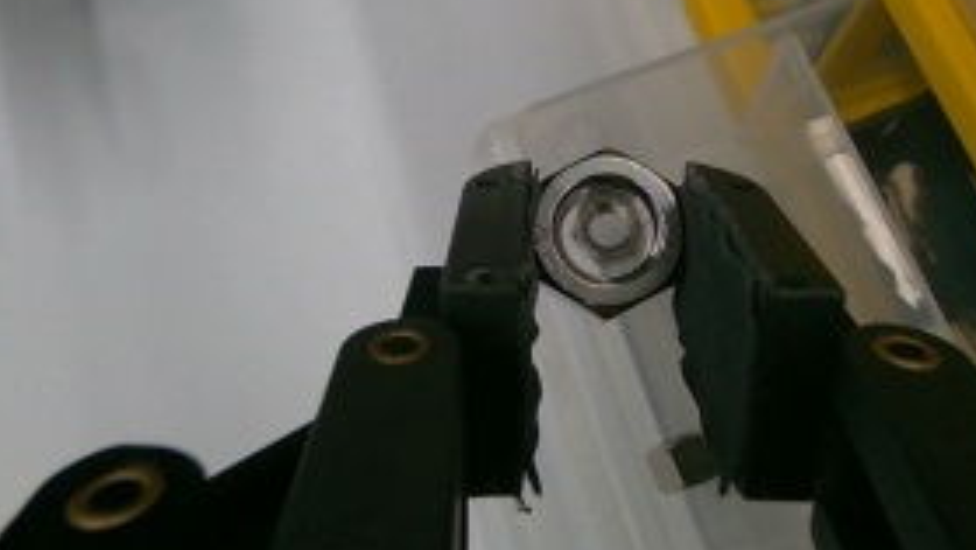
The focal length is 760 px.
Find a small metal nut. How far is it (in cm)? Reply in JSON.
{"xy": [606, 204], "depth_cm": 9.6}
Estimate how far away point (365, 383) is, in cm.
6.5
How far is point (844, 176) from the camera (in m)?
0.172
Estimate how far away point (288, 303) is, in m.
0.270
